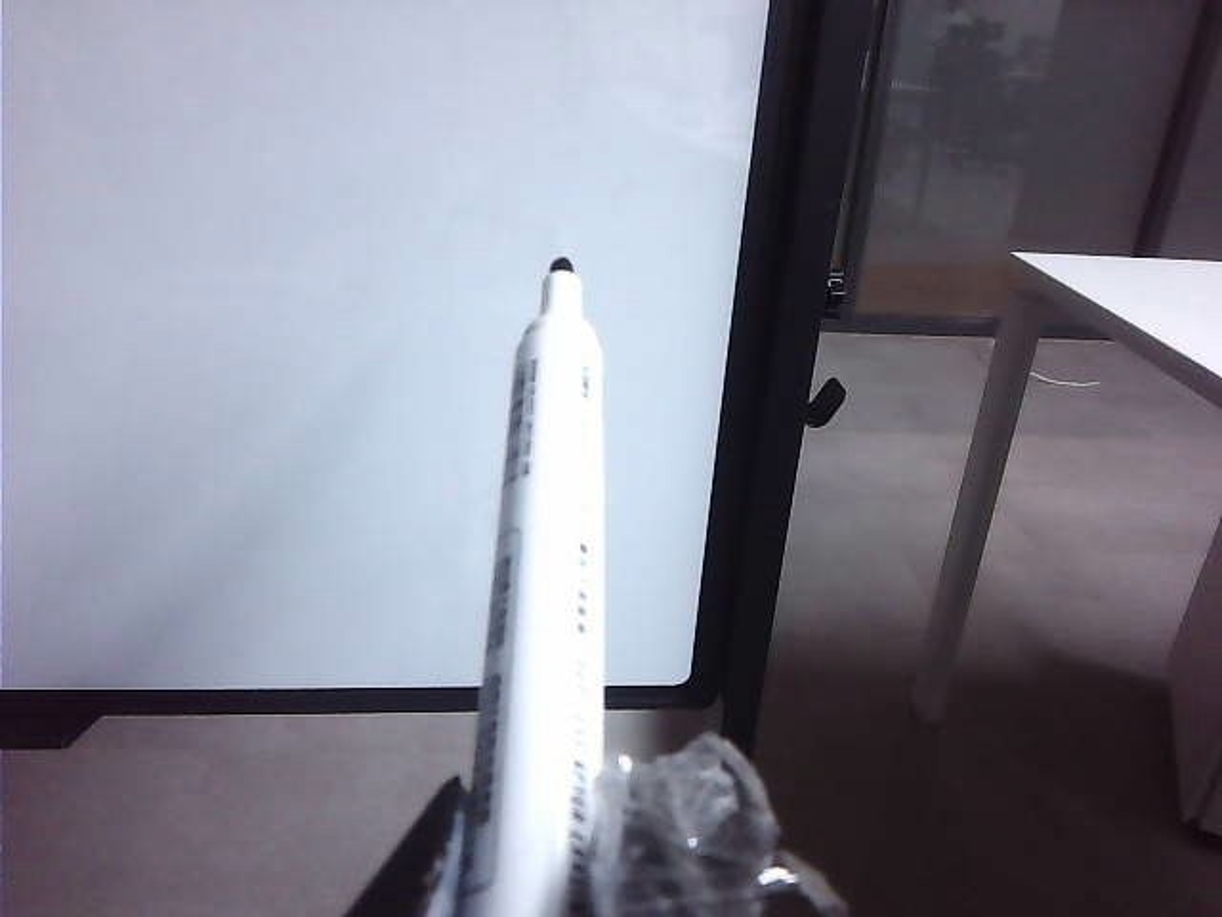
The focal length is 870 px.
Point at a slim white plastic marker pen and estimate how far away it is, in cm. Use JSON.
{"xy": [541, 696], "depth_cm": 9.7}
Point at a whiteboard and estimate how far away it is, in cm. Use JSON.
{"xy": [291, 214], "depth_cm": 35.3}
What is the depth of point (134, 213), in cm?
34.8
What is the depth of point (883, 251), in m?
3.220
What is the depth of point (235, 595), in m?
0.430
